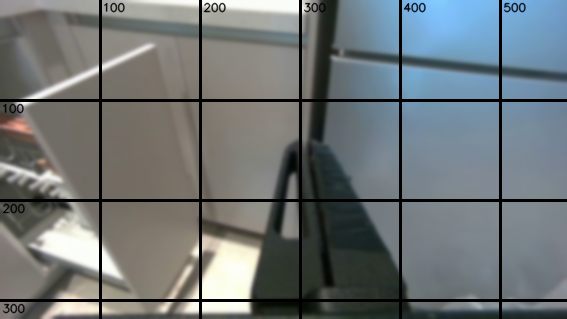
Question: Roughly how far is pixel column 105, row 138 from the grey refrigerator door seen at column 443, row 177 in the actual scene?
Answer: I'd say 64.2 cm.

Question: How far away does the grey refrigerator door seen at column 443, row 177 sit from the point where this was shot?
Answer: It's about 55.3 cm away.

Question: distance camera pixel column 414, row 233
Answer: It's 66.7 cm away.

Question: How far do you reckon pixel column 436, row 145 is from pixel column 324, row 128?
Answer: Straight line: 21.4 cm.

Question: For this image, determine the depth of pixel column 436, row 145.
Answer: Somewhere near 51.9 cm.

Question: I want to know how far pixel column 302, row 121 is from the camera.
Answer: Its depth is about 66.4 cm.

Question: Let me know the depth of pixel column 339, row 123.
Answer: It's about 55.8 cm away.

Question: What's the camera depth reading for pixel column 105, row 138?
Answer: Somewhere near 51.5 cm.

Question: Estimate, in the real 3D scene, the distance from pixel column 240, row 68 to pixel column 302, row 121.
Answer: Close to 18.3 cm.

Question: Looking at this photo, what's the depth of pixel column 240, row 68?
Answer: Somewhere near 63.0 cm.

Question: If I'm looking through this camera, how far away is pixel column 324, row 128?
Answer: Roughly 59.0 cm.

